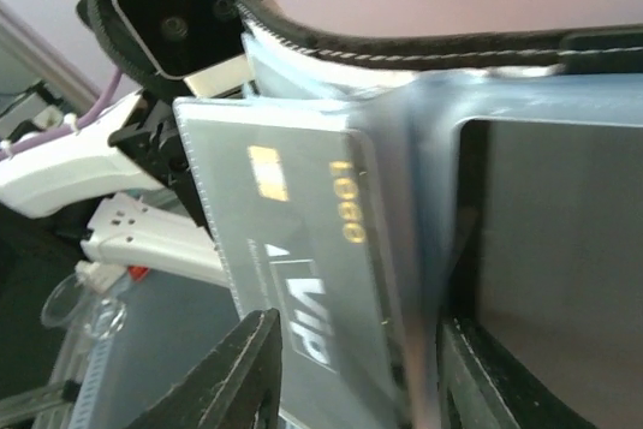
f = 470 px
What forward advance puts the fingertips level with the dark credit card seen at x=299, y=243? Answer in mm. 6 mm.
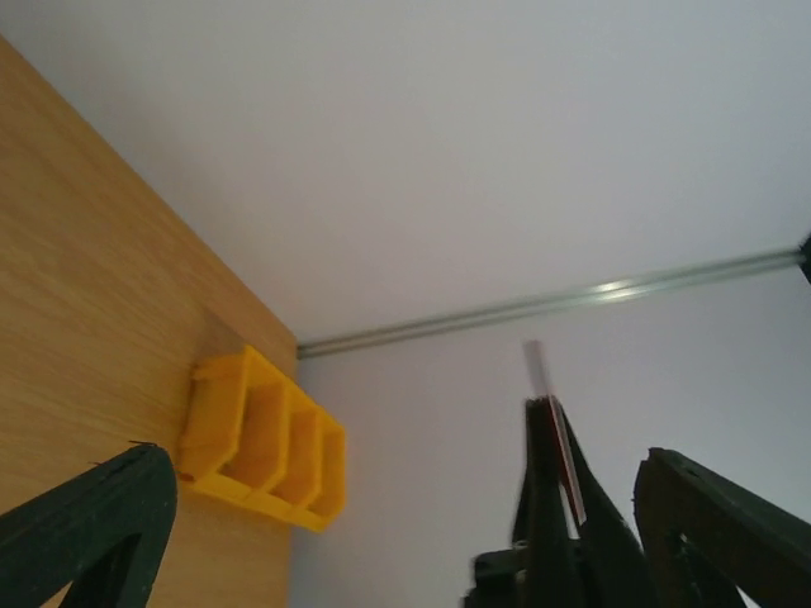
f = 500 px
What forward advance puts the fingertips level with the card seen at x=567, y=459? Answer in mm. 65 mm.
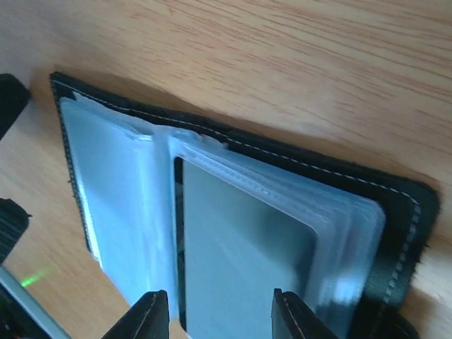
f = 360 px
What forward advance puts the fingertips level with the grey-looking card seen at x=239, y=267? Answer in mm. 19 mm.
